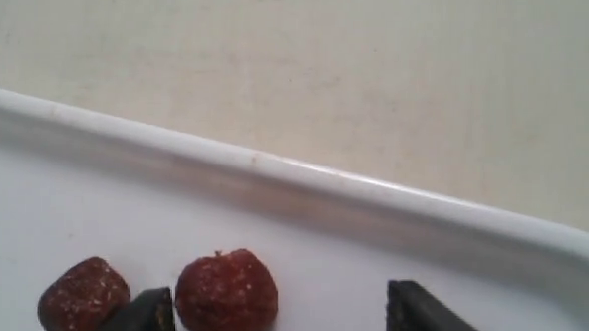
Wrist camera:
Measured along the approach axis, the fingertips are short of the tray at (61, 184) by 2 in.
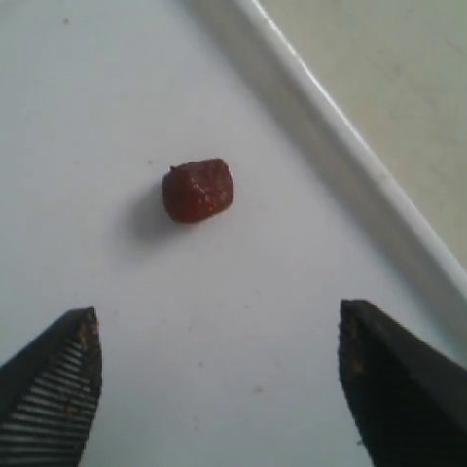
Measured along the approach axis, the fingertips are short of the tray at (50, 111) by 3 in.
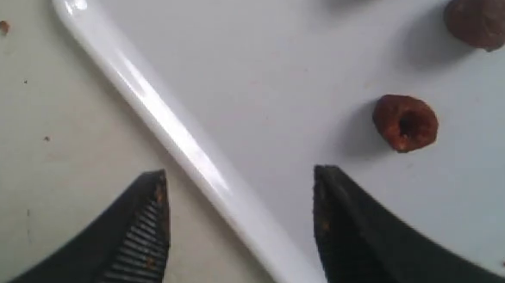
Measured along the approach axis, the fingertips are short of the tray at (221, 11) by 4 in.
